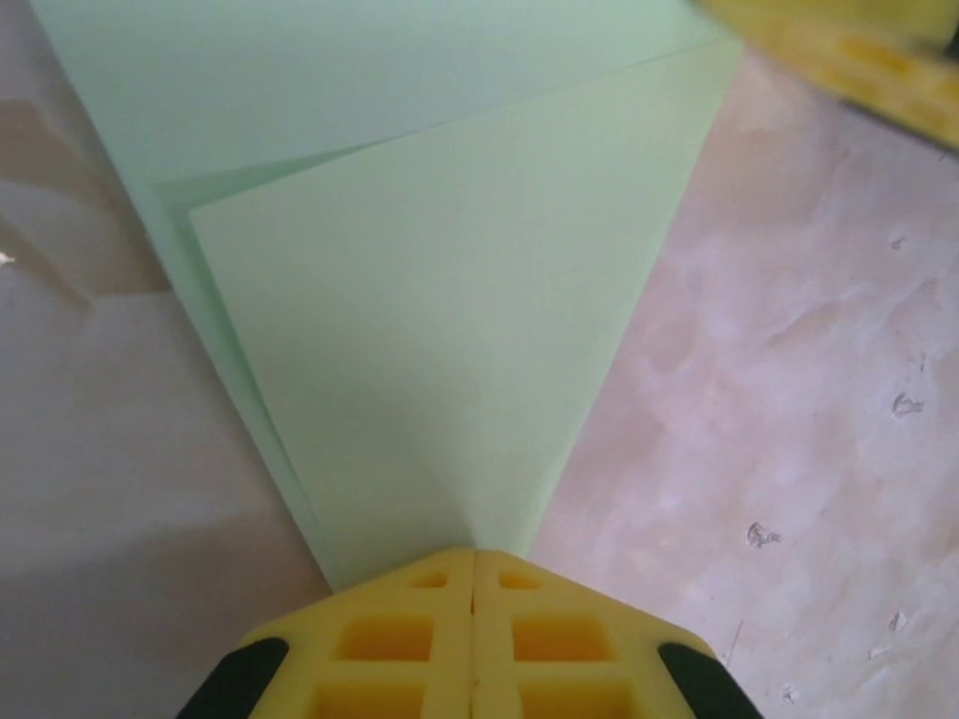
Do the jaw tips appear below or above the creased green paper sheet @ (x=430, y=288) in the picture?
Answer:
below
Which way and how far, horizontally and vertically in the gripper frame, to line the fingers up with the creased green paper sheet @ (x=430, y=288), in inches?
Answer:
left: 0.2; up: 1.8
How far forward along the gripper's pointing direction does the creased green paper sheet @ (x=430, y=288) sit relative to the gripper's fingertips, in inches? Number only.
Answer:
0.3
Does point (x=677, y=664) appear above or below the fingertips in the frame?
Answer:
below
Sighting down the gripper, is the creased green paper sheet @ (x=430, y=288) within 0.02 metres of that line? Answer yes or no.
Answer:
no
